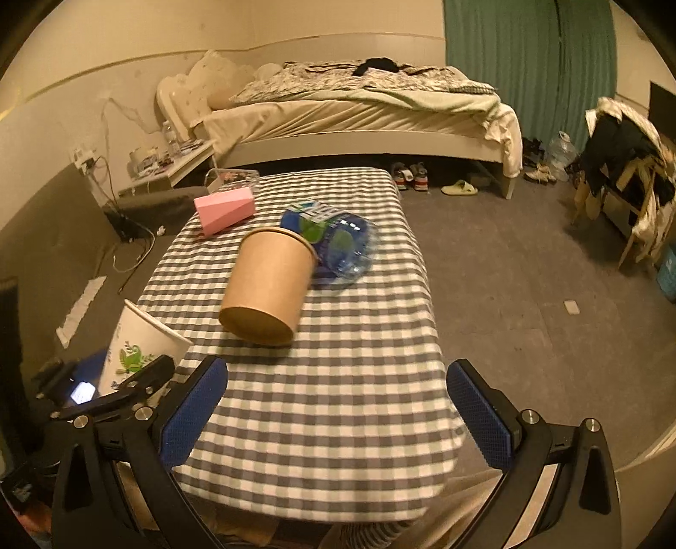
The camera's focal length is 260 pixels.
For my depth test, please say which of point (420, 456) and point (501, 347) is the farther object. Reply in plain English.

It would be point (501, 347).

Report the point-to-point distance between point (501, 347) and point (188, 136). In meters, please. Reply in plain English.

~1.93m

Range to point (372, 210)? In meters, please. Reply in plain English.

About 0.41m from the camera.

